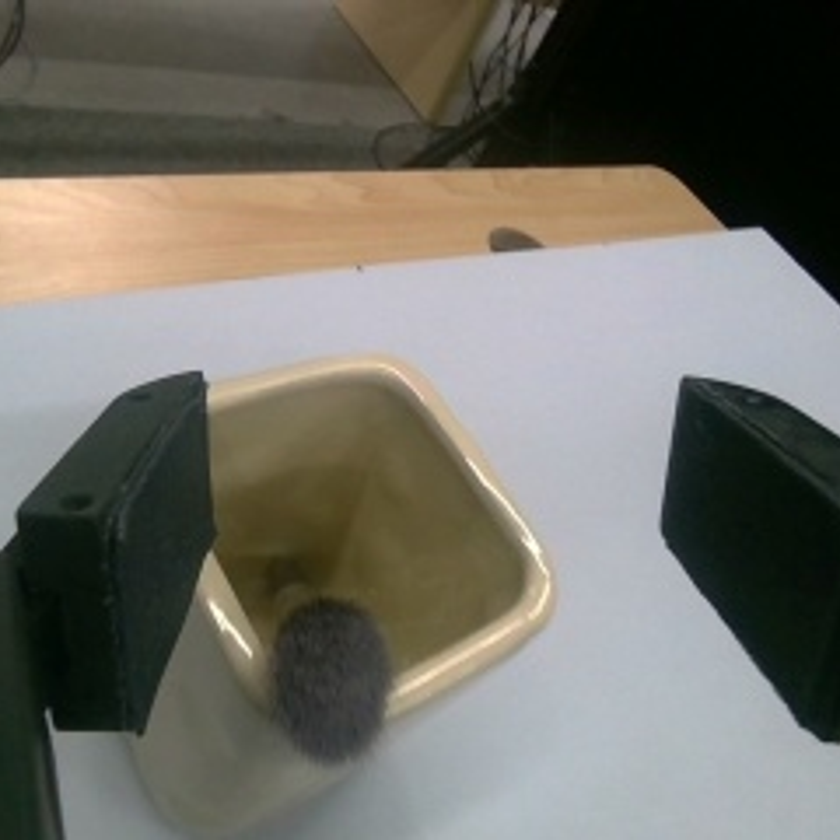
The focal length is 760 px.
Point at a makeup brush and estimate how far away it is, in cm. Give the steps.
Pixel: (330, 656)
Endpoints: (330, 598), (334, 759)
Size in the image = √((334 - 330)² + (759 - 598)²) = 161 px
Real size ≈ 2.4 cm
Distance = focal length × real size / size in the image = 760 × 2.4 / 161 = 11.3 cm
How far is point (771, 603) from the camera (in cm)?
8.3
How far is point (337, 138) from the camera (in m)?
1.826
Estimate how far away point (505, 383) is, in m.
0.386
